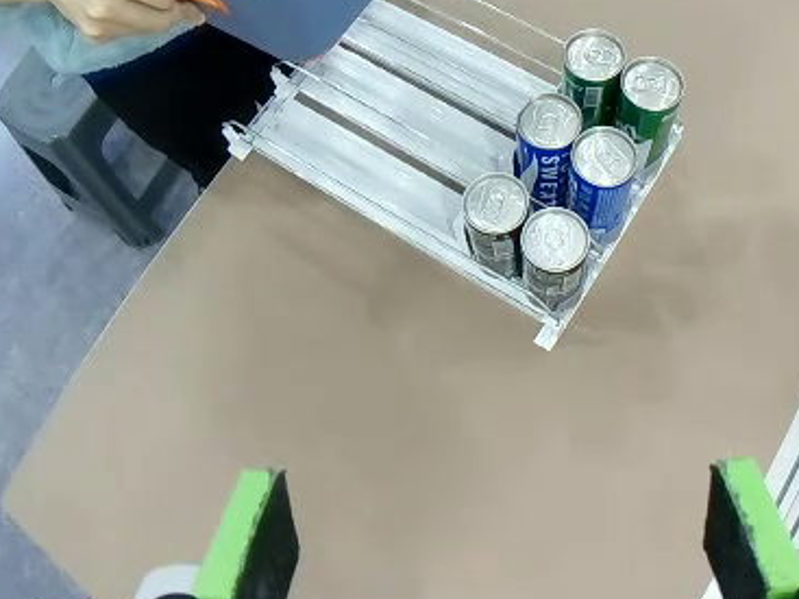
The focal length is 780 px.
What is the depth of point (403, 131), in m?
0.761
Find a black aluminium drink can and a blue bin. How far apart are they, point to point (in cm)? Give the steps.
Black aluminium drink can: at (495, 197), depth ≈ 60.2 cm
Blue bin: at (249, 5), depth ≈ 48.4 cm
Difference in the image plane ≈ 20.3 cm
Depth difference = 60.2 - 48.4 = 11.8 cm
Straight-line distance = √(difference in the image plane² + depth difference²) = √(20.3² + 11.8²) = 23.5 cm
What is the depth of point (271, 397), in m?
0.676
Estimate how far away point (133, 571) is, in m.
0.616
